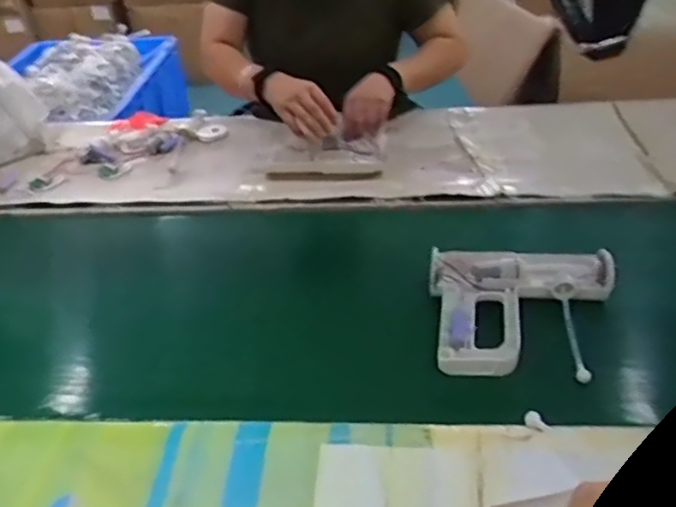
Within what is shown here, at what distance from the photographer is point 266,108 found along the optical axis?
3.547 feet

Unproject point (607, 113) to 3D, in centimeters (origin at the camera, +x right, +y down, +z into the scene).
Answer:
(47.4, -24.6, 110.9)

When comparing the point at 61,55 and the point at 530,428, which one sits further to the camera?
the point at 61,55

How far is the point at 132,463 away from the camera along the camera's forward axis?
60.9 cm

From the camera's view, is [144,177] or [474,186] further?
[144,177]

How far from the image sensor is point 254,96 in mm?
1110

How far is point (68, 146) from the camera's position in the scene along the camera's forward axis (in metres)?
1.210

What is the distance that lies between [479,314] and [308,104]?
454 millimetres

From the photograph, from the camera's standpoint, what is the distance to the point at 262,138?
3.764 feet

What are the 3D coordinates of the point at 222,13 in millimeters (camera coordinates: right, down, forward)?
(-210, -436, 1146)

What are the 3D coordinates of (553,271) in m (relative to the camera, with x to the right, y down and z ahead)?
(0.260, 0.021, 0.761)

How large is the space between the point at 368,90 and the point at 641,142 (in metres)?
0.456

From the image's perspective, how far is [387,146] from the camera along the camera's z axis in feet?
3.442

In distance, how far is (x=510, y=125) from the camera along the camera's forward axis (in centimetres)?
107.4

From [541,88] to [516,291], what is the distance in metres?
0.533

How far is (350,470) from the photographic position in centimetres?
57.4

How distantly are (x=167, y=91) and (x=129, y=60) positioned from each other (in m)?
0.162

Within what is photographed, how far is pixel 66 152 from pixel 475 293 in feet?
2.678

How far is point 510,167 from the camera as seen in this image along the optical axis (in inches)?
39.84

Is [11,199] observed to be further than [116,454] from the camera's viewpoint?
Yes

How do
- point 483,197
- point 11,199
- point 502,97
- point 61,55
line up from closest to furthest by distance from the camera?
point 483,197 → point 11,199 → point 502,97 → point 61,55

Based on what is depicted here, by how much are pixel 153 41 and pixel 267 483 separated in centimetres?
144.0

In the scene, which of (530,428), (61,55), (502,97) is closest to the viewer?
(530,428)
